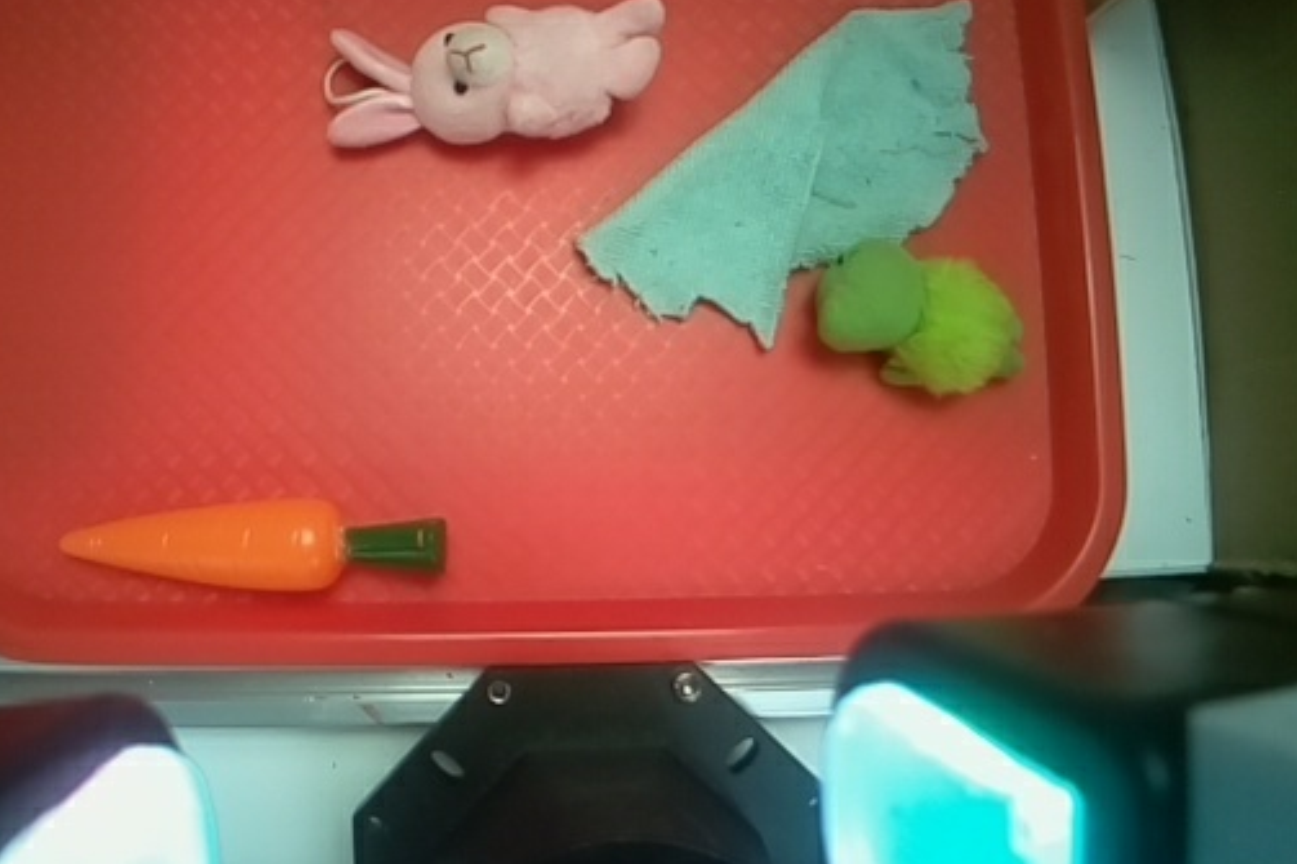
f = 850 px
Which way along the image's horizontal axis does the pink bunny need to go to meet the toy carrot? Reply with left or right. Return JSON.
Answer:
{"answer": "left"}
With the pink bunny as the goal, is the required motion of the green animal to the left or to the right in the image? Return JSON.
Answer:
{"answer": "left"}
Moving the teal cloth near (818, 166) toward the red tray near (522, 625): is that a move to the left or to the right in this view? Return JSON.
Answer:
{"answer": "left"}
